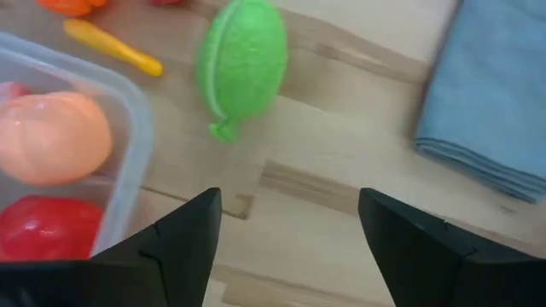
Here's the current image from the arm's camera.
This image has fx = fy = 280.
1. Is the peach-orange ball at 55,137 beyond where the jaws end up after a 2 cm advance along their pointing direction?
yes
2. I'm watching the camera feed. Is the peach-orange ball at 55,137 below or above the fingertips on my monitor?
above
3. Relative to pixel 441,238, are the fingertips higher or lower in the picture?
higher
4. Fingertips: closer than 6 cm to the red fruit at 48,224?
no
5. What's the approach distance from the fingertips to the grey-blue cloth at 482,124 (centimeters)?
8.7 cm
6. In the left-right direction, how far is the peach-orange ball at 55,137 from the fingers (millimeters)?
left by 115 mm
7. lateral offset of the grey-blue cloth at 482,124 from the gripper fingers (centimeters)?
right by 13.2 cm
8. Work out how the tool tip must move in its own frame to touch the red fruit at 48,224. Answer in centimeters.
left by 11.8 cm; down by 2.3 cm; forward by 1.6 cm
